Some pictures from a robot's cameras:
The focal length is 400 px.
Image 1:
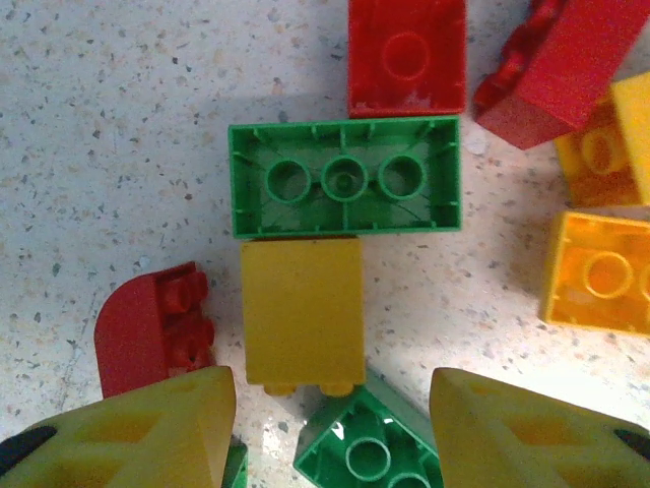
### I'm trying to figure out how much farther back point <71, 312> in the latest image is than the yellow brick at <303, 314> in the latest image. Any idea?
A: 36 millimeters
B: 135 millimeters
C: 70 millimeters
A

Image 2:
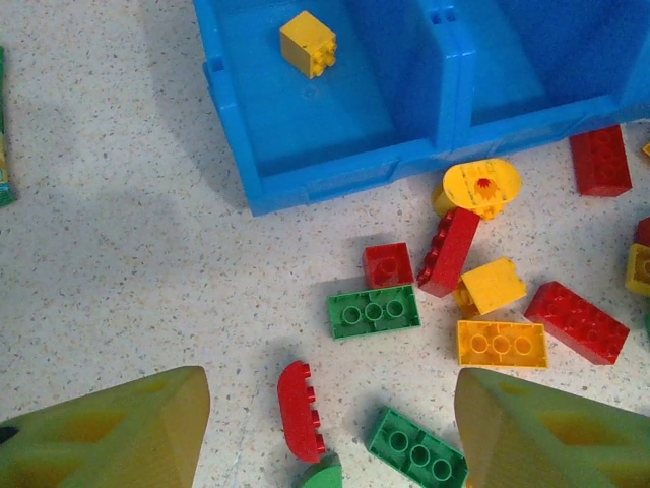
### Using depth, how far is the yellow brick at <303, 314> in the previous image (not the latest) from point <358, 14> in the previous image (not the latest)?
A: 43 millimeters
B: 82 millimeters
B

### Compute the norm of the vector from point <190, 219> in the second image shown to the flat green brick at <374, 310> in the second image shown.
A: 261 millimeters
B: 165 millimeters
B

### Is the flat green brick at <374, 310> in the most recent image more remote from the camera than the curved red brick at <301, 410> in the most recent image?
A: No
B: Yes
B

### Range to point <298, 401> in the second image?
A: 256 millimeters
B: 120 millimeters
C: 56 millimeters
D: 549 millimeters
A

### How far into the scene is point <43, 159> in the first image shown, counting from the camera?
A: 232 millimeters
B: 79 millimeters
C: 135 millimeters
C

